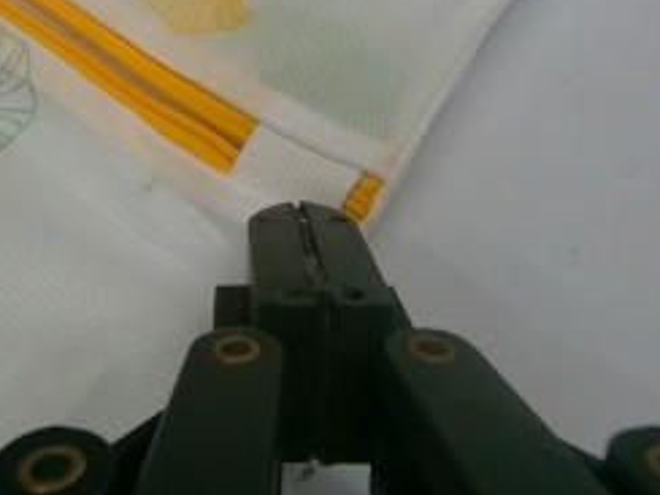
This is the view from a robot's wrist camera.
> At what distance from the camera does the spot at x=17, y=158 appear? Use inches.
4.7 in
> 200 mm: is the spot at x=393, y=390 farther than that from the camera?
no
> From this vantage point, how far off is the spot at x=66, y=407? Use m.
0.093 m
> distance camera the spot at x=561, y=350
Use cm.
11.8 cm
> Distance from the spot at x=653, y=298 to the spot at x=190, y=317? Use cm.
8.9 cm
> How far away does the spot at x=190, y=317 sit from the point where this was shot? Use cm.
10.0 cm
